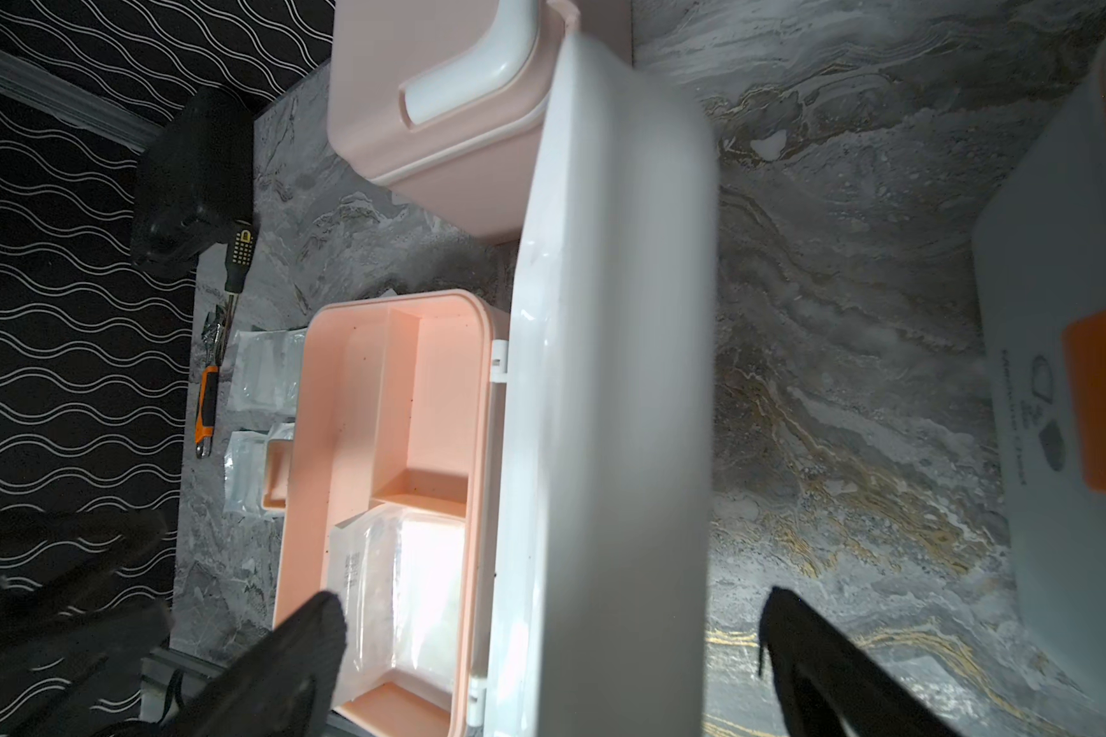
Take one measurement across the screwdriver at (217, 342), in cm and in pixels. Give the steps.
Real size ≈ 30.0 cm
Edges: (195, 449), (244, 221)
Size in the image = √((244 - 195)² + (449 - 221)²) = 233 px
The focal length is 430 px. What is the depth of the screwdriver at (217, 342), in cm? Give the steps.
Distance from the camera = focal length × real size / size in the image = 430 × 30.0 / 233 = 55.4 cm
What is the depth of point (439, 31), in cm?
21.7
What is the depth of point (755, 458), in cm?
26.6
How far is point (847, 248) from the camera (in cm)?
25.5
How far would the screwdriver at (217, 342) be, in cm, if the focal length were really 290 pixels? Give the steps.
Distance from the camera = focal length × real size / size in the image = 290 × 30.0 / 233 = 37.3 cm
